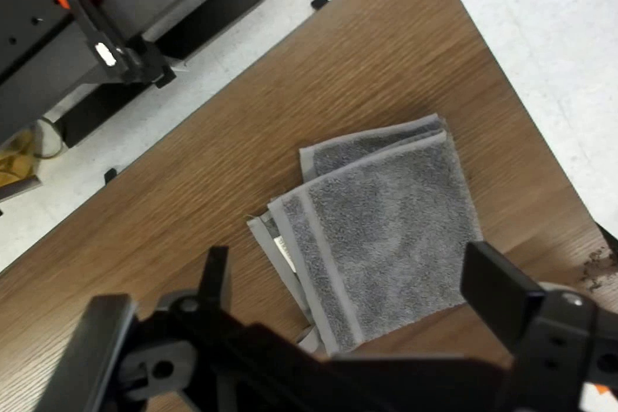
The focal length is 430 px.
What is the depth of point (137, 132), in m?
1.135
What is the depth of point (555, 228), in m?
0.410
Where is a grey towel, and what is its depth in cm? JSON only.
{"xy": [376, 224], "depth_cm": 40.4}
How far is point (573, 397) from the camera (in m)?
0.074
